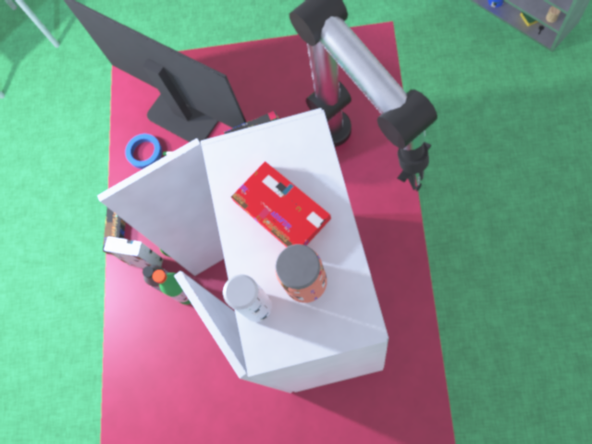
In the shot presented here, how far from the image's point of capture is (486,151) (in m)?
2.620

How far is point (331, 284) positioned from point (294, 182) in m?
0.198

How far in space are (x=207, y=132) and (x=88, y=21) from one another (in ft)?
1.471

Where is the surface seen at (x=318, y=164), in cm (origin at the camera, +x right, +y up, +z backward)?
(4.1, 10.5, -108.1)

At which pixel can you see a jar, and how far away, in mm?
[301, 273], 902 mm

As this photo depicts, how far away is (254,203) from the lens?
1046mm

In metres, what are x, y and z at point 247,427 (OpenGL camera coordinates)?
(-0.126, -0.535, -1.553)

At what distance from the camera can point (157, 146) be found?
1816 millimetres

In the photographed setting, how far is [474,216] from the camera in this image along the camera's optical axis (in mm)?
2535

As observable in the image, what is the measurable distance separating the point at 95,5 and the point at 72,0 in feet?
5.756

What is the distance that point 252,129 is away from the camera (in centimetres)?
111.9

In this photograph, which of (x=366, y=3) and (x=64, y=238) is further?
(x=366, y=3)

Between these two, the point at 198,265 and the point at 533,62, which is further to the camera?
the point at 533,62

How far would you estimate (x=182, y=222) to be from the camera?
1368mm

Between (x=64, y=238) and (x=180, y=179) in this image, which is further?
(x=64, y=238)

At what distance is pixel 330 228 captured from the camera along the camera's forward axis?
1.040 meters

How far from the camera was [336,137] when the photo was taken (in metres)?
1.739

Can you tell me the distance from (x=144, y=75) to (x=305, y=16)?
28.30 inches
